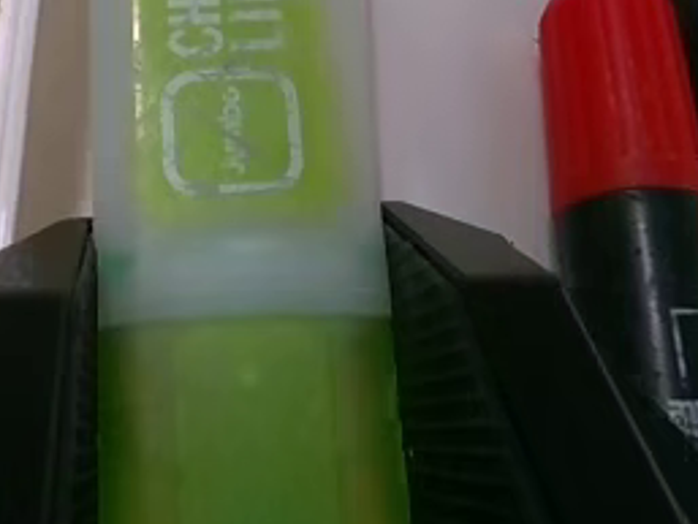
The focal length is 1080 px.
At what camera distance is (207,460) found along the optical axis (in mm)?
86

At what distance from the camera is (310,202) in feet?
0.304

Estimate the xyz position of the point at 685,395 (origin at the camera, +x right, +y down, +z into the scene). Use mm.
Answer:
(35, 14, 124)

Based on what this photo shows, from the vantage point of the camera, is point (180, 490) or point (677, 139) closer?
point (180, 490)

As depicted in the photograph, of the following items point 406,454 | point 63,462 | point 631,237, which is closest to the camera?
point 63,462

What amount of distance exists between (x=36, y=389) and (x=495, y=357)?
0.030 m

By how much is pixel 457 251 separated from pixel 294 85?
21 mm

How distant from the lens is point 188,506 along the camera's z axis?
8.6 centimetres

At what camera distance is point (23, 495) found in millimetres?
62

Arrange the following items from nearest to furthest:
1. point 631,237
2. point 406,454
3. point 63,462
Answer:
point 63,462 → point 406,454 → point 631,237

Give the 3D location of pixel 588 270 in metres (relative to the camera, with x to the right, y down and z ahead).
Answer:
(0.027, 0.001, 0.132)

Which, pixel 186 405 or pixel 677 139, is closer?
pixel 186 405

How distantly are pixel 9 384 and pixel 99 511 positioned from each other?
0.021m

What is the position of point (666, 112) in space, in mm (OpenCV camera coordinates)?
(38, -18, 137)

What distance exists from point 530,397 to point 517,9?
0.317 ft

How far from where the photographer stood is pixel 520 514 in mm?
67

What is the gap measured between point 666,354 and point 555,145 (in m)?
0.030

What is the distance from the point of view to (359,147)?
0.314 feet

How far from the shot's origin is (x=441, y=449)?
81 millimetres

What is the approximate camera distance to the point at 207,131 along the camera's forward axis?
0.093 metres

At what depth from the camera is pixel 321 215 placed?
0.303ft

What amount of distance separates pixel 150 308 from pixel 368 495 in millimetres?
23
